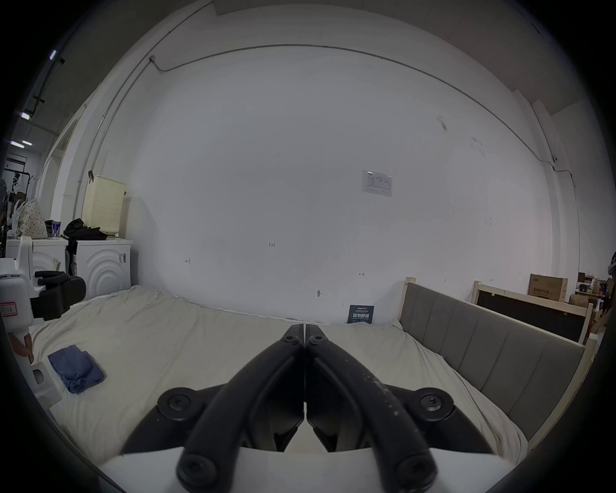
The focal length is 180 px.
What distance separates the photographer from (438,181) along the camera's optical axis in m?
1.172

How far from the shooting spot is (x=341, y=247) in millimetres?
1175

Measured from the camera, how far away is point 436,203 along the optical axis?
1175mm

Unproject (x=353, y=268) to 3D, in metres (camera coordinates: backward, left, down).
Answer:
(-1.176, -0.301, 0.144)

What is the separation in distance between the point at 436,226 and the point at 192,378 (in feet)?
5.484

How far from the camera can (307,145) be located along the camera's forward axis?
1.165 m

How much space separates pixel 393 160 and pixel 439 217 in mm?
565

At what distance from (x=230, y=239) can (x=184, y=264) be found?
441 mm

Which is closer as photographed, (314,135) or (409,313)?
(409,313)

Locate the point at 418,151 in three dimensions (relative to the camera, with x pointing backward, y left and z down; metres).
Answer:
(-1.171, -0.891, -0.775)

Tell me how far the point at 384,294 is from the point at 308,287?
0.534 m

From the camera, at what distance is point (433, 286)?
1176 mm

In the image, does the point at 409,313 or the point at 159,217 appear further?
the point at 159,217

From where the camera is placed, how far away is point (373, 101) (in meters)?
1.166

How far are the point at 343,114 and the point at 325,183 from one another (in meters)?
0.637

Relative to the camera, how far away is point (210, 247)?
3.829 ft

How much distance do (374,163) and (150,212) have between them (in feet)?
6.081

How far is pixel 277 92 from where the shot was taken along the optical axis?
3.798ft

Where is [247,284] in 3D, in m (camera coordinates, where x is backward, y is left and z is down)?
(-1.167, 0.406, 0.250)

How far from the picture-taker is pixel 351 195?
1.173 metres
